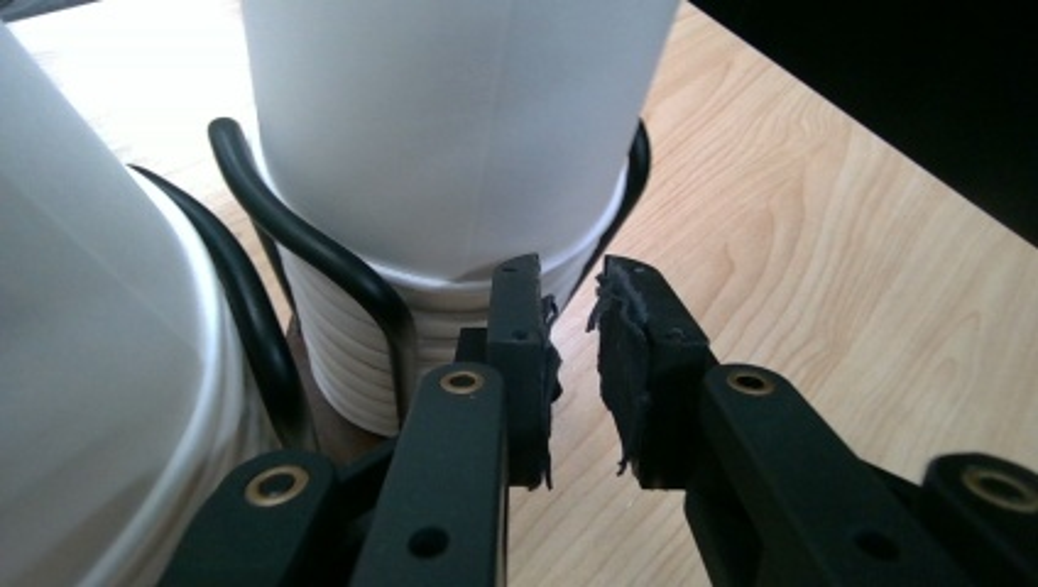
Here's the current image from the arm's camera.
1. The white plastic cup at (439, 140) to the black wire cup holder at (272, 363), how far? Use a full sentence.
Measured point to point, the white plastic cup at (439, 140) and the black wire cup holder at (272, 363) are 1.9 inches apart.
